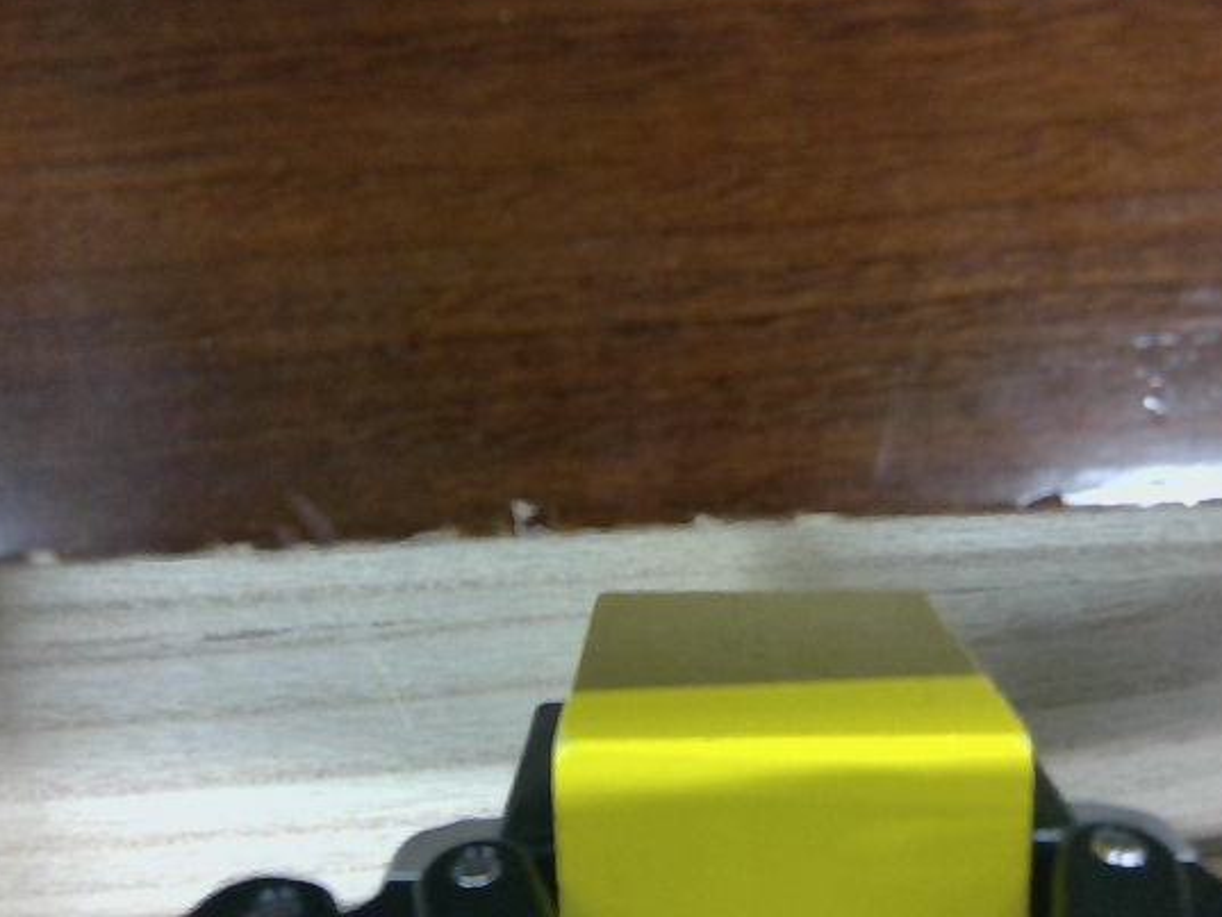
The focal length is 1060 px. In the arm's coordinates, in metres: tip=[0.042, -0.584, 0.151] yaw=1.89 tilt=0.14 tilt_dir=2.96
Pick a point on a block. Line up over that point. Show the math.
Block: at (786, 767)
Where the gripper would land: (761, 753)
Error right in the image ≈ -0.005 m (as if seen from straight overhead; perspective puts the point's pixel right of the landing spot)
Error up in the image ≈ 0.017 m
Image right, in the arm's axes = (cos(yaw), sin(yaw)) = (cos(1.89), sin(1.89)) = (-0.314, 0.949)
Image up, in the arm's axes = (-sin(yaw), cos(yaw)) = (-0.949, -0.314)
Move = error right * image right + error up * image up = -0.005 * (-0.314, 0.949) + 0.017 * (-0.949, -0.314) = (-0.015, -0.010) m
New position = tip + move = (0.042, -0.584) + (-0.015, -0.010) = (0.027, -0.594) m
Distance to move = sqrt((-0.015)^2 + (-0.010)^2) = 0.018 m
Lined up before moving (within 0.02 m)? 0.018 < 0.02, so yes
